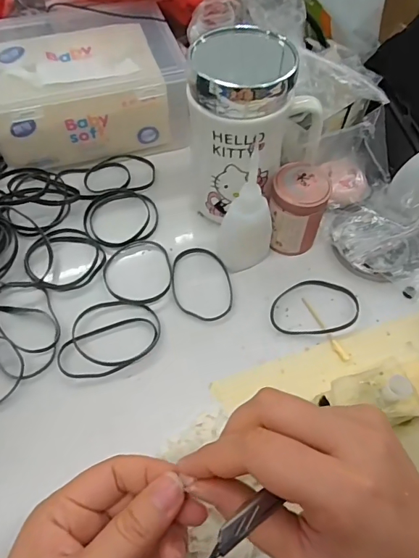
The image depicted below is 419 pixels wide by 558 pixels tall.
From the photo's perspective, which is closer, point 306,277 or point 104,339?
point 104,339

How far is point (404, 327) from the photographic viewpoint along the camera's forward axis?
33.3 cm

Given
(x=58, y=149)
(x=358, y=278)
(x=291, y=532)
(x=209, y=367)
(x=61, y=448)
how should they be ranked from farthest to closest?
(x=58, y=149)
(x=358, y=278)
(x=209, y=367)
(x=61, y=448)
(x=291, y=532)

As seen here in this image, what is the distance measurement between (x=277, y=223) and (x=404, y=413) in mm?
164

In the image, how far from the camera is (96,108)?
1.241 feet

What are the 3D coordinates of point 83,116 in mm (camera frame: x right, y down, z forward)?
(-110, -143, 381)

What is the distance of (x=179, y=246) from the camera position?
374 mm

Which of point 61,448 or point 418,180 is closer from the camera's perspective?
point 61,448

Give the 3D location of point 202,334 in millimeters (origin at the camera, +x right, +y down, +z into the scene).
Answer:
(-5, 42, 333)

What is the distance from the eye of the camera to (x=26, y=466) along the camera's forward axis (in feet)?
0.925

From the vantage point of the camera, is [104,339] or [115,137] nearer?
[104,339]

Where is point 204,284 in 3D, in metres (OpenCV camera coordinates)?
(-0.004, 0.004, 0.353)

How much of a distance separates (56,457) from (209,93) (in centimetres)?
26.2

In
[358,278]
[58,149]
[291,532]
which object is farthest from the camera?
[58,149]

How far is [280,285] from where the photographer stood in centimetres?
35.5

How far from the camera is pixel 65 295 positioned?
346 mm

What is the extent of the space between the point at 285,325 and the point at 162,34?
29.0 cm

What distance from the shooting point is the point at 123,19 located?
429 millimetres

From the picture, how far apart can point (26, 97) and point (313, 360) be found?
0.313 metres

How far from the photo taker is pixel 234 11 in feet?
1.164

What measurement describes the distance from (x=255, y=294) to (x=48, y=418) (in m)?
0.176

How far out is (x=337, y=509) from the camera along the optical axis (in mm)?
159

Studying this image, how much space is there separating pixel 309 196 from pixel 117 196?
176 millimetres
